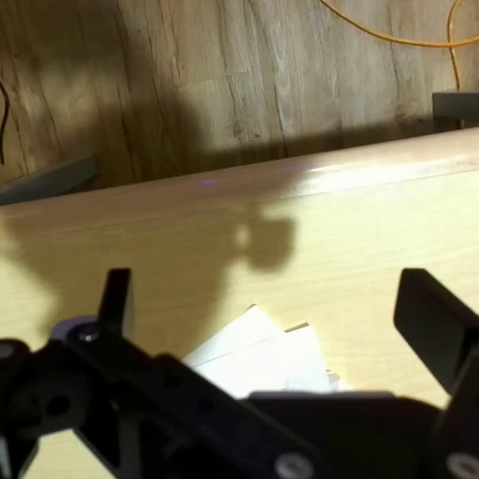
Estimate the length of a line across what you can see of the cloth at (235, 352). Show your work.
Actual size ≈ 11.0 cm
Edge pixels: (185, 356), (319, 346)
Apparent size = √((319 − 185)² + (356 − 346)²) = 134 px
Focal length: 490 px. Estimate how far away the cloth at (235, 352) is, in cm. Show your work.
Distance = focal length × actual size / apparent size = 490 × 11.0 / 134 = 40.2 cm
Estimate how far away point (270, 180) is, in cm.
36.4
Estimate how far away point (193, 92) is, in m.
1.109
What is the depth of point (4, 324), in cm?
42.8
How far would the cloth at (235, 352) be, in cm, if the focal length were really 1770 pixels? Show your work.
Distance = focal length × actual size / apparent size = 1770 × 11.0 / 134 = 145.3 cm
